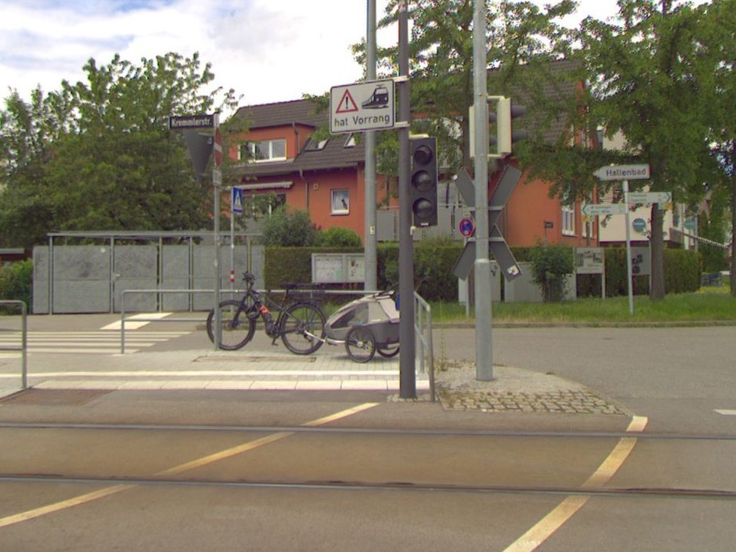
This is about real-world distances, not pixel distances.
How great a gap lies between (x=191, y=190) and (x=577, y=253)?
14.0 metres

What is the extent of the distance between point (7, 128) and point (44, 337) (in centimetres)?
1406

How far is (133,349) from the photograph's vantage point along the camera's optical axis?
12.7 metres

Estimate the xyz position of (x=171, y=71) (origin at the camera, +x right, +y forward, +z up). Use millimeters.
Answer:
(-6690, 25490, 6686)

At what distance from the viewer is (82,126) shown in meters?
24.9

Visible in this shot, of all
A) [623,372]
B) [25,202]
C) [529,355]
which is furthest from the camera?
[25,202]

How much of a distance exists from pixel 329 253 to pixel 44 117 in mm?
12355

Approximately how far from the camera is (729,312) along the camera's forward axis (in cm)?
1911

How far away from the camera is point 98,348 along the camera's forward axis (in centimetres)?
1277

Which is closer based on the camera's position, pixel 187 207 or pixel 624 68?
pixel 624 68

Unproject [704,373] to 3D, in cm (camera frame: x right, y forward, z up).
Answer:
(395, 978, -110)

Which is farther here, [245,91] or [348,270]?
[245,91]

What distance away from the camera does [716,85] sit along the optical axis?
70.8ft

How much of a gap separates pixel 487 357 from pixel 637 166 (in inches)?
408

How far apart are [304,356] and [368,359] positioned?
107cm

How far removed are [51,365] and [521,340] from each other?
7840 mm

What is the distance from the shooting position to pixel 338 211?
36.4 metres

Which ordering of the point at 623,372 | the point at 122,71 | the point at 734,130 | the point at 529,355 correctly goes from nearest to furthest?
1. the point at 623,372
2. the point at 529,355
3. the point at 734,130
4. the point at 122,71

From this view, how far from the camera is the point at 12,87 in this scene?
2623cm

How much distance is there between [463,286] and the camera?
857 inches

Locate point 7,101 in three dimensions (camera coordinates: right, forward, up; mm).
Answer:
(-12491, 25446, 5785)

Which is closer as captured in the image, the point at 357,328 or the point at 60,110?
the point at 357,328

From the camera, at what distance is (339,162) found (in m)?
35.5
